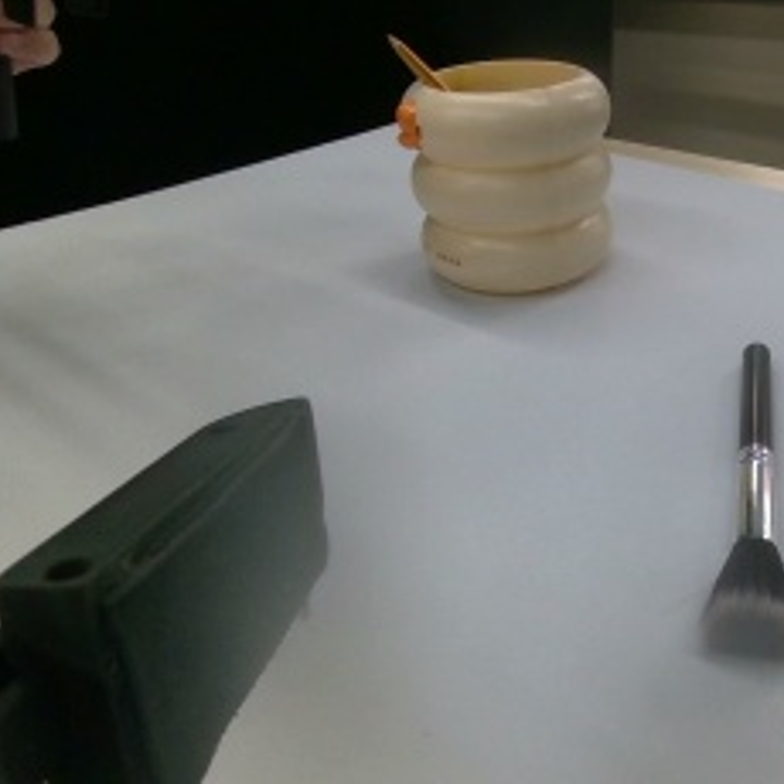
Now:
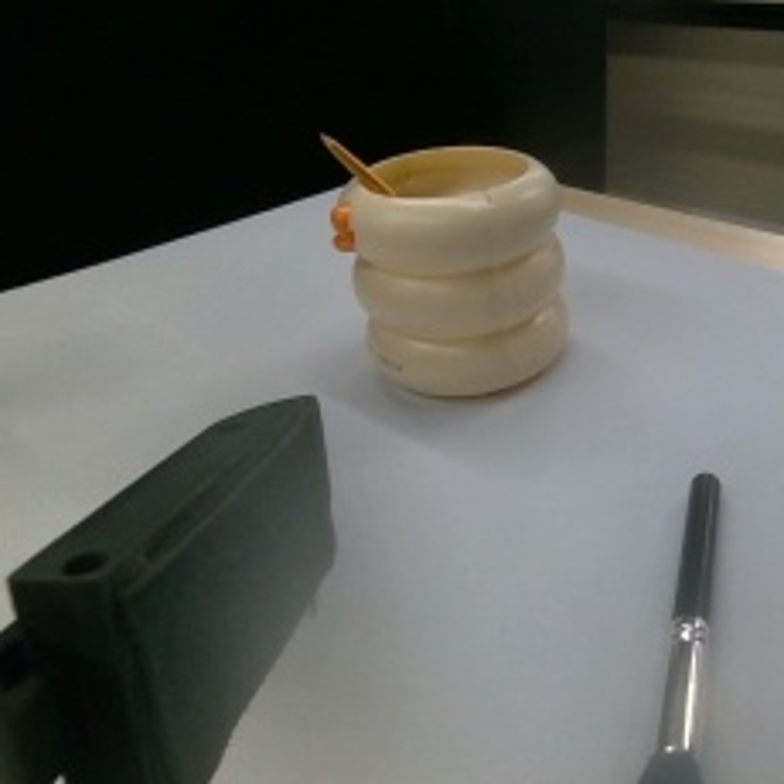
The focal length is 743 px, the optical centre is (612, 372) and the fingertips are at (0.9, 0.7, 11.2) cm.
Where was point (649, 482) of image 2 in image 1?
[701, 356]
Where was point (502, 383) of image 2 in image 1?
[554, 280]
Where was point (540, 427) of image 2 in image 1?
[590, 318]
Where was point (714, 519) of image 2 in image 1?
[767, 378]
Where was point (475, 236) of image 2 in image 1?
[531, 131]
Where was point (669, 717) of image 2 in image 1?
[748, 504]
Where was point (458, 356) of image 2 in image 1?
[513, 251]
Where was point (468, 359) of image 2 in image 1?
[523, 254]
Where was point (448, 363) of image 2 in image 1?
[503, 257]
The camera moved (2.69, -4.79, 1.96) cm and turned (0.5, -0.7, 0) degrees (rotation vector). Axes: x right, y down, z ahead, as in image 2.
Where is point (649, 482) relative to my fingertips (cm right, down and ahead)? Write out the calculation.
In image 1: (701, 356)
Lens distortion: small
With the camera's turn undone = (701, 356) rotated by (-0.5, 0.7, 0) degrees = (710, 362)
Shift in y = 362 - 482 = -120 px
Pixels from centre = 362 - 372 = -10 px
Depth = (focal length * move down - pixels from centre * move ahead) / shift = (743 * (-4.79) - (-10) * 1.96) / (-120) = (-3558.97 - (-19.6)) / (-120) = -3539.37 / (-120) = 29.5 cm
Right of the camera = (x - centre x) * depth / focal length = (649 - 612) * 29.5 / 743 = 1.5 cm
Down from the camera = (y - centre y) * depth / focal length = (482 - 372) * 29.5 / 743 = 4.4 cm
From the fingertips = (right, down, depth) - fingertips = (1.5, 4.4, 29.5) - (0.9, 0.7, 11.2) = (0.6, 3.7, 18.3) cm
Between the fingers? no
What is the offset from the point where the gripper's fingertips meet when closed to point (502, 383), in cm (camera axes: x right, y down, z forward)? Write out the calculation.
In image 1: (554, 280)
Lens distortion: small
With the camera's turn undone = (554, 280) rotated by (-0.5, 0.7, 0) degrees = (563, 287)
Shift in y = 287 - 383 = -96 px
Pixels from centre = 287 - 372 = -85 px
Depth = (focal length * move down - pixels from centre * move ahead) / shift = (743 * (-4.79) - (-85) * 1.96) / (-96) = (-3558.97 - (-166.6)) / (-96) = -3392.37 / (-96) = 35.3 cm
Right of the camera = (x - centre x) * depth / focal length = (502 - 612) * 35.3 / 743 = -5.2 cm
Down from the camera = (y - centre y) * depth / focal length = (383 - 372) * 35.3 / 743 = 0.5 cm
From the fingertips = (right, down, depth) - fingertips = (-5.2, 0.5, 35.3) - (0.9, 0.7, 11.2) = (-6.1, -0.2, 24.1) cm
Between the fingers? no
